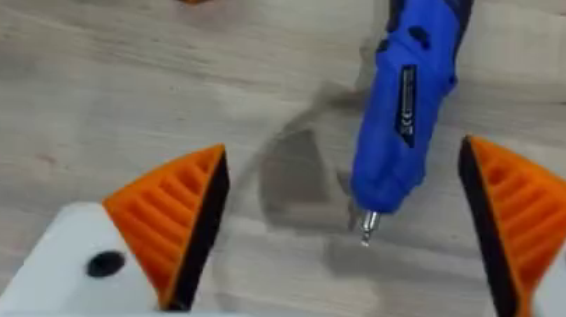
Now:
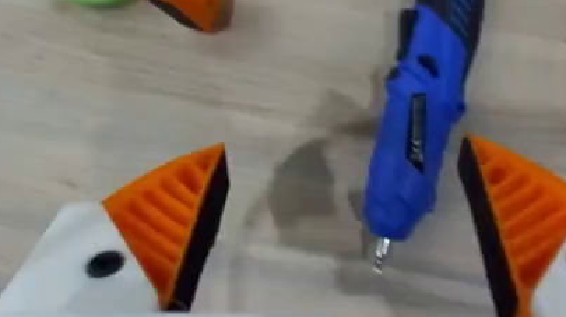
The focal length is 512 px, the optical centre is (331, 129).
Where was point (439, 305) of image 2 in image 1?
[428, 279]
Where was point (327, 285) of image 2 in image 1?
[314, 260]
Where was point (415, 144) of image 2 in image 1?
[405, 117]
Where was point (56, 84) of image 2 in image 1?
[34, 56]
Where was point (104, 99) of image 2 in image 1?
[84, 72]
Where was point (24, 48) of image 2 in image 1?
out of view
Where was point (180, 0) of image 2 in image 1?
out of view
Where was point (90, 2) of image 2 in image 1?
out of view
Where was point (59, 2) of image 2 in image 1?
out of view
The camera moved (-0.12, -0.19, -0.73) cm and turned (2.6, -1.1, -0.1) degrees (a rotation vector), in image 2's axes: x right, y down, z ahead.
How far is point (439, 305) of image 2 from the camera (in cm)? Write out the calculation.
Match in image 1: (428, 279)
Lens distortion: small
Corrected for the turn = (428, 279) rotated by (-2.6, 1.1, 0.1) degrees = (439, 305)
Shift in x = 439 - 439 = 0 px, too small to triangulate
Estimated depth ~ 36.4 cm
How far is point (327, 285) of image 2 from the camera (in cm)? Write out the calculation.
Match in image 1: (314, 260)
Lens distortion: small
Corrected for the turn = (314, 260) rotated by (-2.6, 1.1, 0.1) degrees = (323, 285)
Shift in x = 323 - 327 = -4 px, too small to triangulate
Estimated depth ~ 36.7 cm
